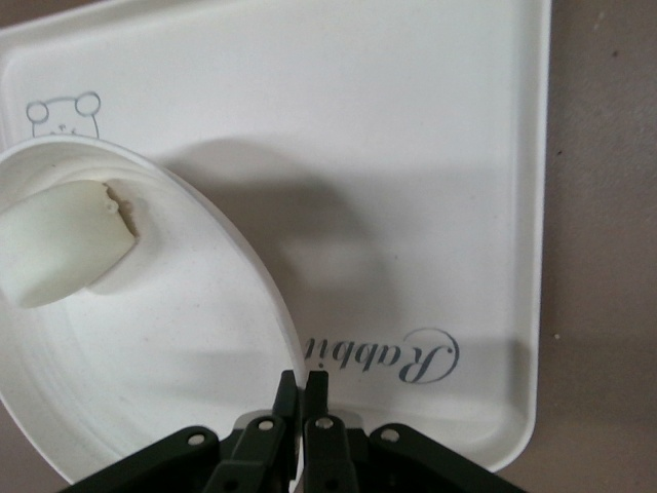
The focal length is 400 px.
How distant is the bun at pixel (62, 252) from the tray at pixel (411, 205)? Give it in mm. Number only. 144
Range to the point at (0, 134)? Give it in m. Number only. 0.247
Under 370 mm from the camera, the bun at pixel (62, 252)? yes
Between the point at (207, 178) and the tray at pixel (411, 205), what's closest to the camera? tray at pixel (411, 205)
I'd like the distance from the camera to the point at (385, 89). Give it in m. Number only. 0.163
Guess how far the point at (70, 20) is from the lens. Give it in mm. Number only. 210
